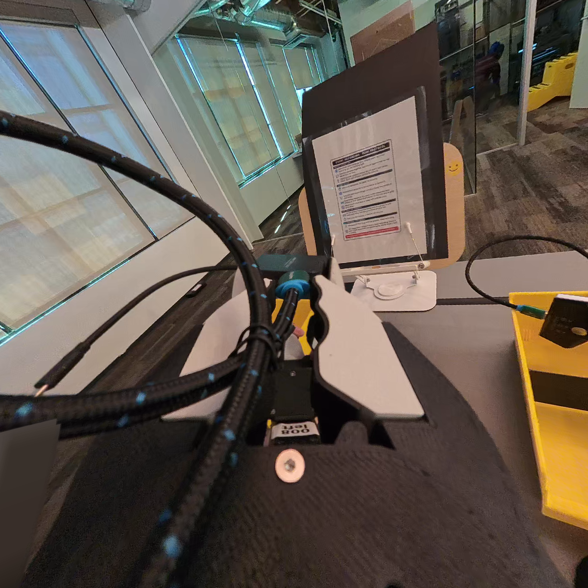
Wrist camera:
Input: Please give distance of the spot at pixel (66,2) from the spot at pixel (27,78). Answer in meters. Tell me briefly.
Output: Estimated: 0.93 metres.
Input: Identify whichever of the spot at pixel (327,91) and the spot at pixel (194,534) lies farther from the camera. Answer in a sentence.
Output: The spot at pixel (327,91) is the farther one.
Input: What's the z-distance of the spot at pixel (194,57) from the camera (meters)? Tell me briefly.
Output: Roughly 3.65 metres.
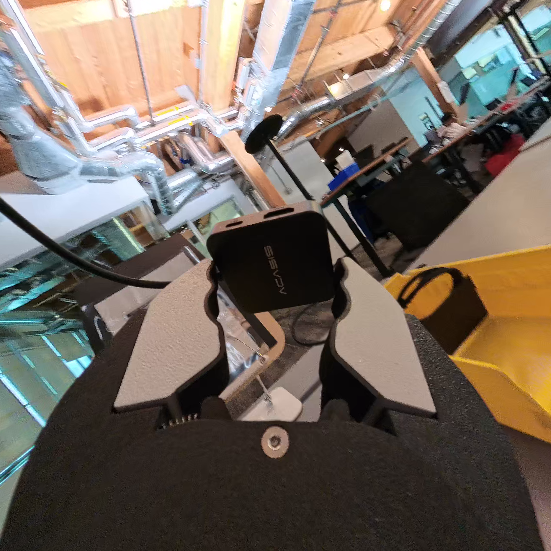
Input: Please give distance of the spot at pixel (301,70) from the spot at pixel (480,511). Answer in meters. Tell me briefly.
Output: Estimated: 5.07 metres.
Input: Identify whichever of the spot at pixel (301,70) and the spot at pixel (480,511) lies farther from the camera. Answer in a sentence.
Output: The spot at pixel (301,70) is the farther one.
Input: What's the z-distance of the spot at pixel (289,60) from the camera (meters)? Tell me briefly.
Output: Roughly 2.54 metres.
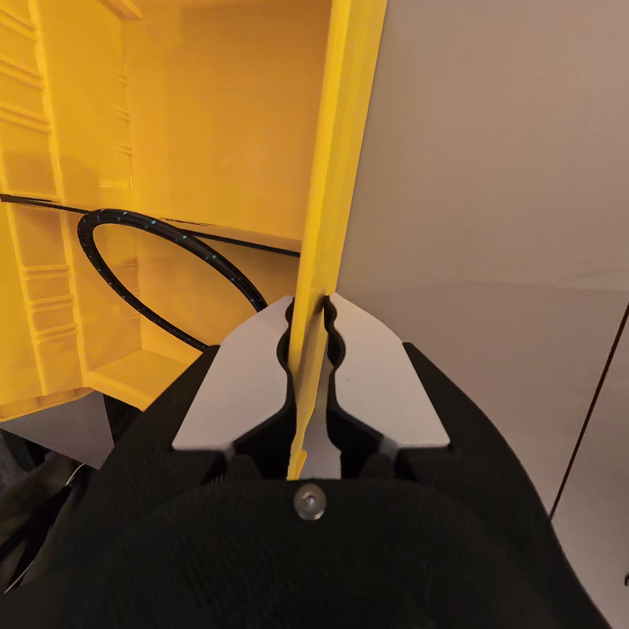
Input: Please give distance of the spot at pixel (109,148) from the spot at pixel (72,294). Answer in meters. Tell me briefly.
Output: Estimated: 0.11 metres.
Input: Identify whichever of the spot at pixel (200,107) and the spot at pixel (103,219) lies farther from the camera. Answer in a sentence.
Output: The spot at pixel (200,107) is the farther one.
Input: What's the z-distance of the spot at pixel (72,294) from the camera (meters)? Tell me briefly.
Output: Roughly 0.20 metres.
